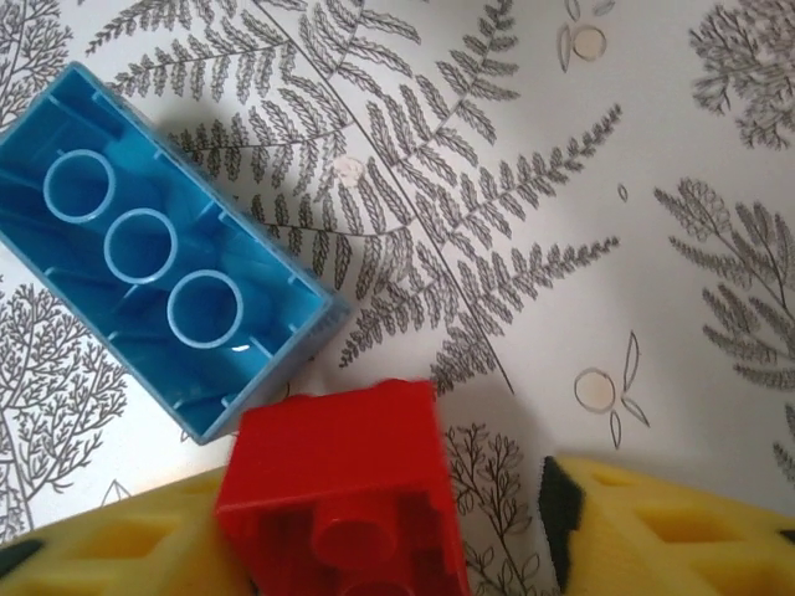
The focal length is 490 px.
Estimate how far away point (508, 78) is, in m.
0.103
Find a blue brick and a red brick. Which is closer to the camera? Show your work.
Blue brick: at (157, 248), depth ≈ 8.8 cm
Red brick: at (337, 477), depth ≈ 6.5 cm
Compare the depths: 6.5 < 8.8
Closer: red brick
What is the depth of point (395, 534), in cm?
6.8
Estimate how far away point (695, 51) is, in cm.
10.1
